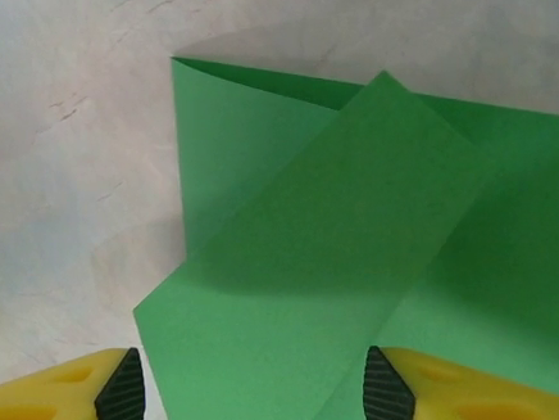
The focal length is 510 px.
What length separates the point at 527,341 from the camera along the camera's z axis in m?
0.098

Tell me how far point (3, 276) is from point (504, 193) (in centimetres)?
21.6

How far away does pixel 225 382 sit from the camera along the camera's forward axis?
0.416 feet

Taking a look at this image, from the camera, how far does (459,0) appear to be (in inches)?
3.14

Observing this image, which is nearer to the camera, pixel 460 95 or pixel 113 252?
pixel 460 95

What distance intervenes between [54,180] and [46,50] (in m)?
0.046

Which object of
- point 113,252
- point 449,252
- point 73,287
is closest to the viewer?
point 449,252

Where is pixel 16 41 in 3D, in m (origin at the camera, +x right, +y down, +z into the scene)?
(-0.081, -0.051, 0.146)

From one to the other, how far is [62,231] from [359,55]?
132mm

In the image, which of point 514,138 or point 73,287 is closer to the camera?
point 514,138

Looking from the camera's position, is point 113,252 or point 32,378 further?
point 113,252

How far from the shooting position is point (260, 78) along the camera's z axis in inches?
4.14

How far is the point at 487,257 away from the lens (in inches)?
3.75

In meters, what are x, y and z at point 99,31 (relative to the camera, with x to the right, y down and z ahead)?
(-0.047, -0.046, 0.125)

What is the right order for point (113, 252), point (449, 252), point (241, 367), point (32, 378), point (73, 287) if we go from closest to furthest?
point (32, 378)
point (449, 252)
point (241, 367)
point (113, 252)
point (73, 287)

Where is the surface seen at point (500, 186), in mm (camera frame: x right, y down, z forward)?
(38, -4, 89)

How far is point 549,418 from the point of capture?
0.224 feet

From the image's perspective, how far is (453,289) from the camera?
0.333ft

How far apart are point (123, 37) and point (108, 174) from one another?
0.144ft

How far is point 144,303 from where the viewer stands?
0.123 meters

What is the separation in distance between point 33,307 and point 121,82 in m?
0.137

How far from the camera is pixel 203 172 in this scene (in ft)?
0.414
